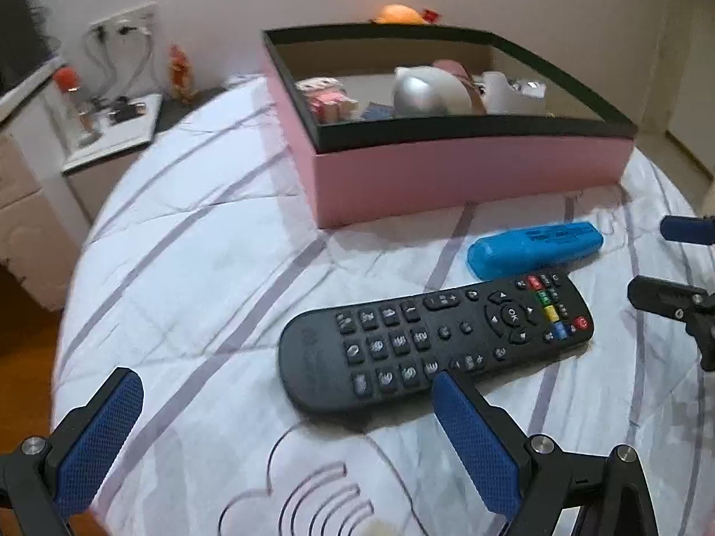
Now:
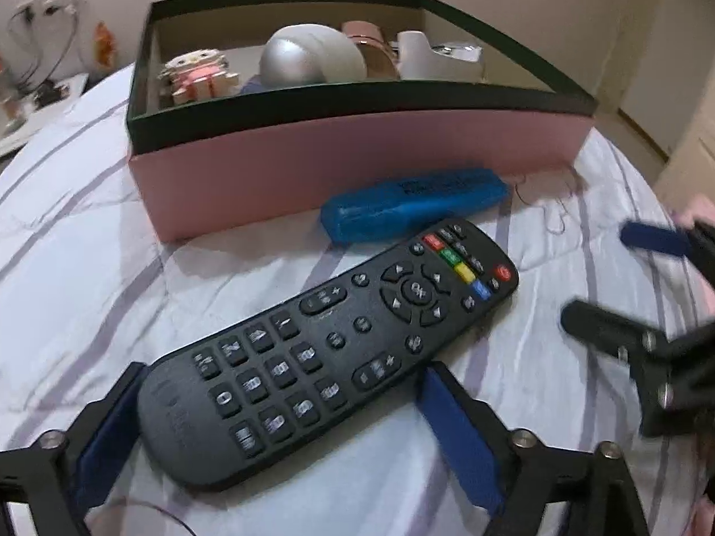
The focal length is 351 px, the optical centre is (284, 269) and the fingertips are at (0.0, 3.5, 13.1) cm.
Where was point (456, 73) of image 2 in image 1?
[528, 107]
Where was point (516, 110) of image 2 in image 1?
[578, 136]
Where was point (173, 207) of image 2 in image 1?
[341, 197]
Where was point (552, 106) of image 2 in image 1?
[603, 133]
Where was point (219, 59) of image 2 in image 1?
[339, 86]
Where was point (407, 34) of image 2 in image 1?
[491, 74]
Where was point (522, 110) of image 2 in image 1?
[582, 136]
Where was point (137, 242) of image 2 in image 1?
[297, 226]
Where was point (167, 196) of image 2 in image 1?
[338, 188]
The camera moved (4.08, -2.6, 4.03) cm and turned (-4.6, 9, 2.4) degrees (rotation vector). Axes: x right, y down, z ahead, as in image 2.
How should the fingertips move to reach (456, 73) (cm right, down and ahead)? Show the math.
Same point in image 1: (528, 107)
Lens distortion: too large to triangulate
Depth ≈ 15.8 cm
Right of the camera ≈ 9.7 cm
Down from the camera ≈ -11.1 cm
From the fingertips = (right, down, depth) − fingertips = (9.7, -11.1, 15.8) − (0.0, 3.5, 13.1) = (9.7, -14.6, 2.7) cm
Is that point where the fingertips would close? no
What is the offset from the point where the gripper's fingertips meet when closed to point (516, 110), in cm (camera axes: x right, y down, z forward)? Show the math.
Same point in image 1: (578, 136)
Lens distortion: too large to triangulate
Depth ≈ 13.6 cm
Right of the camera ≈ 11.8 cm
Down from the camera ≈ -8.1 cm
From the fingertips = (right, down, depth) − fingertips = (11.8, -8.1, 13.6) − (0.0, 3.5, 13.1) = (11.8, -11.6, 0.5) cm
Is that point where the fingertips would close? no
